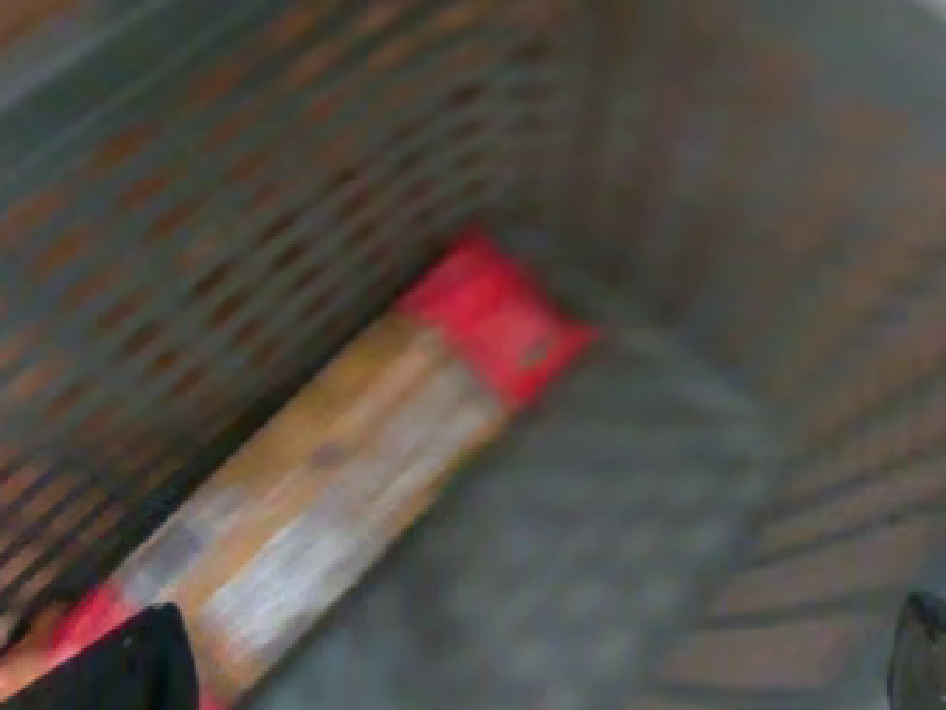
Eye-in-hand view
Fingertips to the grey basket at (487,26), what's the distance? Tell me briefly.
Something like 334mm.
